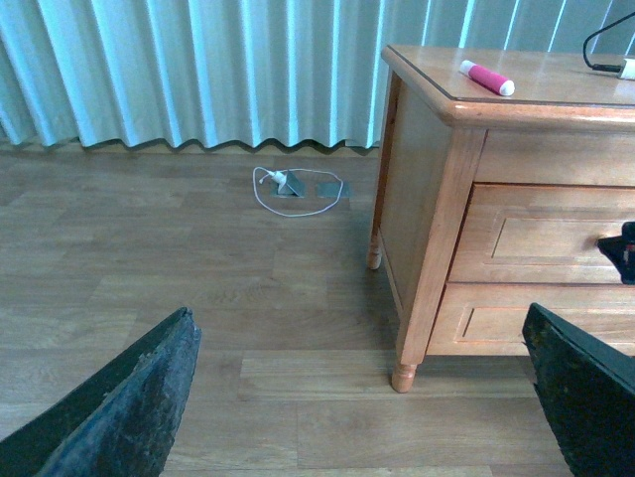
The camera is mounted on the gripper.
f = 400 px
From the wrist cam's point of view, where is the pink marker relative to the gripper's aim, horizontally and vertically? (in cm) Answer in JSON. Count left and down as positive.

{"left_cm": -18, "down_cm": -1}

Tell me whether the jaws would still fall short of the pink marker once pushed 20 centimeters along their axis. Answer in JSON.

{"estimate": true}

